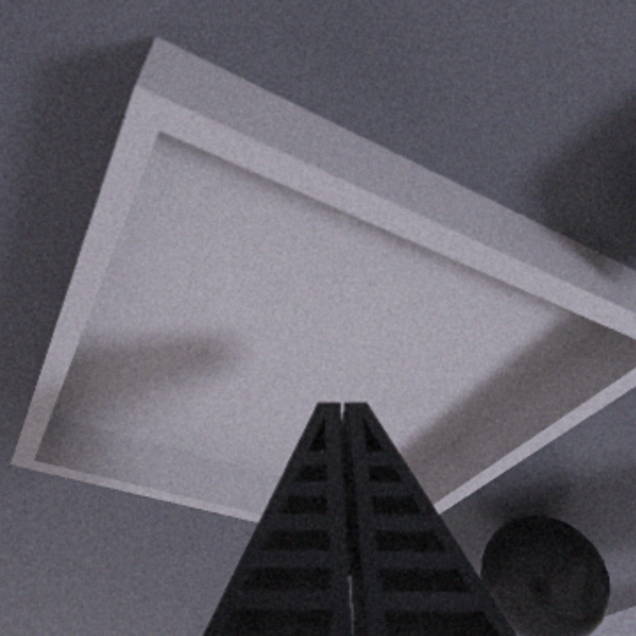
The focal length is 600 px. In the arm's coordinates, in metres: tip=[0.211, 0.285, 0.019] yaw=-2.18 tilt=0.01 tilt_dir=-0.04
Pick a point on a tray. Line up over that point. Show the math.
Tray: at (317, 308)
Where the gripper would land: (335, 326)
Gap right in the image ≈ -0.005 m
Gap up in the image ≈ 0.007 m
Image right, in the arm's axes = (cos(yaw), sin(yaw)) = (cos(-2.18), sin(-2.18)) = (-0.572, -0.820)
Image up, in the arm's axes = (-sin(yaw), cos(yaw)) = (0.820, -0.572)
Move = gap right · image right + gap up · image up = -0.005 · (-0.572, -0.820) + 0.007 · (0.820, -0.572) = (0.009, 0.000) m
Goal = tip + move = (0.211, 0.285) + (0.009, 0.000) = (0.220, 0.285) m
Distance to move = √(0.009² + 0.000²) = 0.009 m
Lined up before the move (within 0.02 m)? 0.009 < 0.02, so yes
